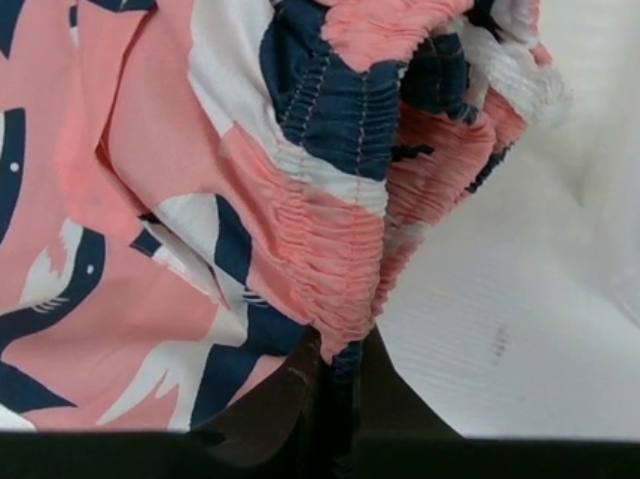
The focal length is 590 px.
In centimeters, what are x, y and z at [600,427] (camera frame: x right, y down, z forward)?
(14.5, 9.8, 29.1)

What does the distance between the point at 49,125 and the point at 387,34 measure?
0.18 meters

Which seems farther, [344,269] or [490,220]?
[490,220]

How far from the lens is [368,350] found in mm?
118

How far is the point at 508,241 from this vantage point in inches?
11.10

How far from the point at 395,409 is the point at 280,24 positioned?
83 millimetres

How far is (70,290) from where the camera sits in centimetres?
24.2

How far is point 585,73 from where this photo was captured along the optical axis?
270 millimetres

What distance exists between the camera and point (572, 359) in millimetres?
288

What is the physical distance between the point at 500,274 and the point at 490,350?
3.9 centimetres

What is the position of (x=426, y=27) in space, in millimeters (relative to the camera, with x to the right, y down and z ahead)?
(20, -39, 108)

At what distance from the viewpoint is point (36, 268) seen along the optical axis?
25.1 cm

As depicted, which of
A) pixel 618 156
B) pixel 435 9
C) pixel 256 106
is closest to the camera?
pixel 435 9

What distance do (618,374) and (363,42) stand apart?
0.25 metres

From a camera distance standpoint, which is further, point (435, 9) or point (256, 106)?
point (256, 106)

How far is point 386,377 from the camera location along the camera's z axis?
0.337 ft

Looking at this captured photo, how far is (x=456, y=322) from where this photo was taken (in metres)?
0.29

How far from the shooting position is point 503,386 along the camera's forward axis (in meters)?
0.29

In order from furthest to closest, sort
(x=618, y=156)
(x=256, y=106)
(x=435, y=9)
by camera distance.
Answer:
(x=618, y=156)
(x=256, y=106)
(x=435, y=9)

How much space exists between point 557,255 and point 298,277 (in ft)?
0.65

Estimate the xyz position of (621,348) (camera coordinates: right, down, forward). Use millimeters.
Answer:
(153, 56, 286)

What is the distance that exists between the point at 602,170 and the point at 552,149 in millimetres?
26

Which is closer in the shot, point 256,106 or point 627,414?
point 256,106
